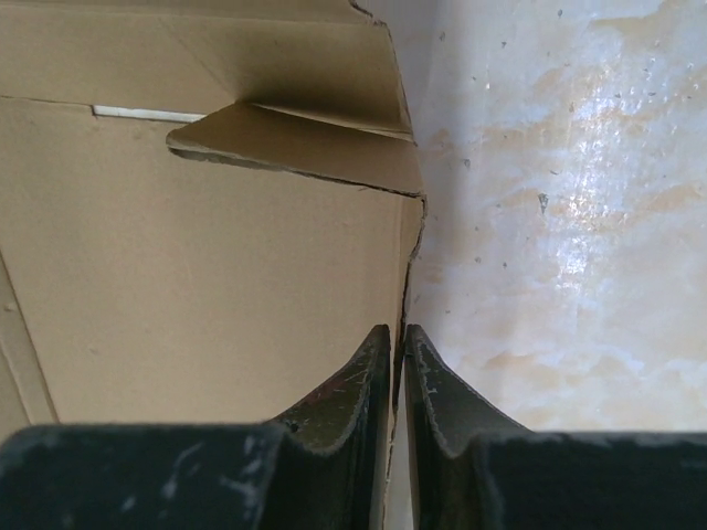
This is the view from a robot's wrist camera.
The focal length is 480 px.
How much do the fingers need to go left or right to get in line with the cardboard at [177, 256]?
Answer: 93 mm to the left
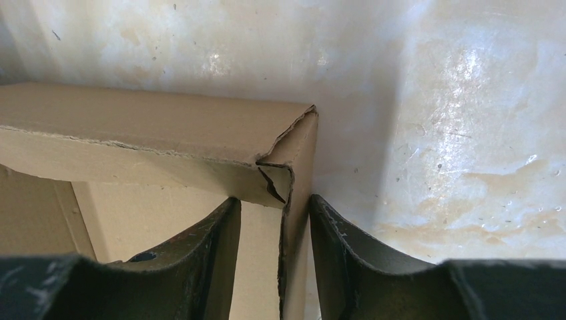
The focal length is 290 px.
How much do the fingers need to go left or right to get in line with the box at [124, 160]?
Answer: 63 mm to the left
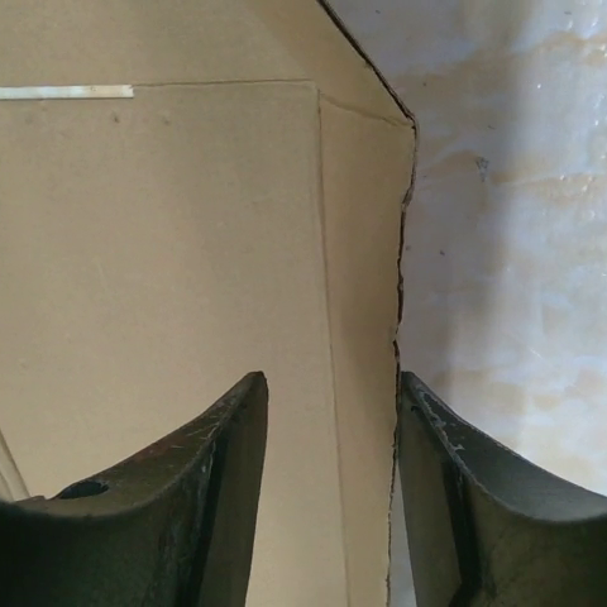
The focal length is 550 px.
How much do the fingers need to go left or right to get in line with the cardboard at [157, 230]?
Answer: 61 mm to the left
